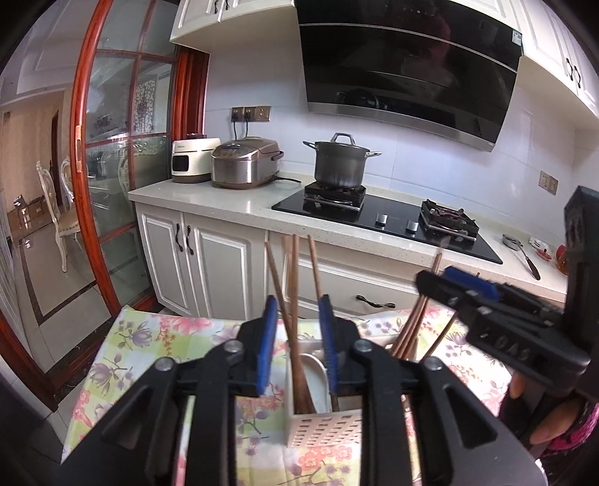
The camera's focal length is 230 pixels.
distance camera to the spot at pixel (128, 157): 95.6 centimeters
distance camera to the spot at pixel (248, 402): 26.9 centimeters
distance camera to the spot at pixel (157, 79): 90.1 centimeters
distance camera to the spot at pixel (148, 161): 110.7 centimeters
distance camera to the spot at pixel (473, 156): 82.4 centimeters
distance camera to the spot at pixel (425, 279): 16.9 centimeters
depth to the spot at pixel (174, 88): 102.4 centimeters
